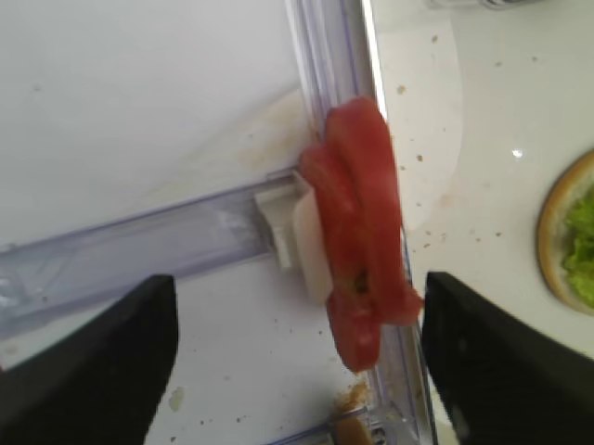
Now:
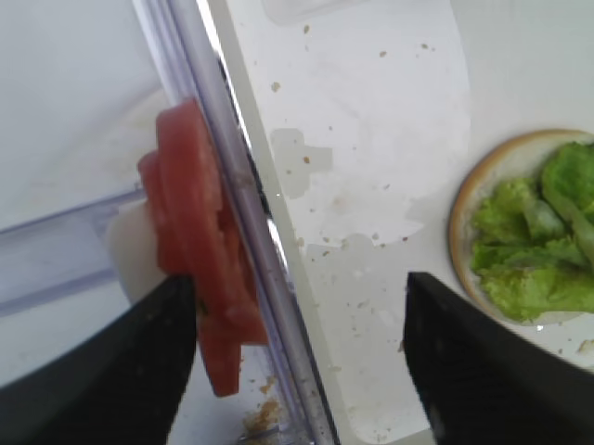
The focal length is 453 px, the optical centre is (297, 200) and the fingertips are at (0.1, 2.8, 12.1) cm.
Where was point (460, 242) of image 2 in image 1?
[552, 238]
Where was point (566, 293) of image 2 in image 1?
out of view
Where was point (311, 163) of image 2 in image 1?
[423, 161]
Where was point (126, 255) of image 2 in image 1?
[306, 238]
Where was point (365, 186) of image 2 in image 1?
[469, 184]
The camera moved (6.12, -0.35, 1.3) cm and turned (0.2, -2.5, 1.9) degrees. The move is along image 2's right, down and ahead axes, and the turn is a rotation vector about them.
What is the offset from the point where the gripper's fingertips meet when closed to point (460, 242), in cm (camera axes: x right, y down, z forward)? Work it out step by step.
Match in image 1: (552, 238)
Lens distortion: small
With the camera's turn undone = (552, 238) rotated by (-0.2, 2.5, -1.9) degrees = (580, 232)
Shift in x = 580 − 460 = 120 px
Pixels from centre = 580 − 297 = 283 px
Depth = (focal length × move right − pixels from centre × move ahead) ÷ shift = (453 × 6.12 − 283 × 1.3) ÷ 120 = (2772.36 − 367.9) ÷ 120 = 2404.46 ÷ 120 = 20.0 cm
Right of the camera = (x − centre x) × depth ÷ focal length = (460 − 297) × 20.0 ÷ 453 = 7.2 cm
Down from the camera = (y − centre y) × depth ÷ focal length = (242 − 200) × 20.0 ÷ 453 = 1.9 cm
Offset = (right, down, depth) − fingertips = (7.2, 1.9, 20.0) − (0.1, 2.8, 12.1) = (7.1, -0.9, 7.9) cm
Would closing now pinch that exact spot? no
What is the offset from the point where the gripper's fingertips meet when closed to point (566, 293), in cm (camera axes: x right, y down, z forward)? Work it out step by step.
Match in image 1: out of view, so can't triangulate
Estimated depth ≈ 20.6 cm
Right of the camera = (x − centre x) × depth ÷ focal length = (566 − 297) × 20.6 ÷ 453 = 12.2 cm
Down from the camera = (y − centre y) × depth ÷ focal length = (293 − 200) × 20.6 ÷ 453 = 4.2 cm
Offset = (right, down, depth) − fingertips = (12.2, 4.2, 20.6) − (0.1, 2.8, 12.1) = (12.1, 1.4, 8.5) cm
Would closing now pinch that exact spot? no
